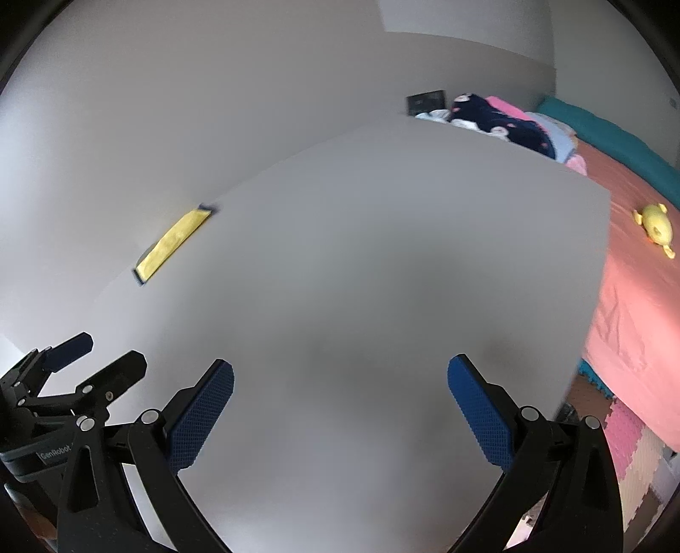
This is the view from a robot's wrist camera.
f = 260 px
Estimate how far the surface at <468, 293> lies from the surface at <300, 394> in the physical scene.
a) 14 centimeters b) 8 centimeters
a
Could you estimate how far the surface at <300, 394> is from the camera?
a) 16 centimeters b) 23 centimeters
a
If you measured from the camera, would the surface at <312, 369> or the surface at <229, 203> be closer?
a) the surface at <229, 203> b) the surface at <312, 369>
b
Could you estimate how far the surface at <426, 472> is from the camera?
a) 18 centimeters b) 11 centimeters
b
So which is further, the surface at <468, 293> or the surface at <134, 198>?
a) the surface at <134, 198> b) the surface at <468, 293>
a
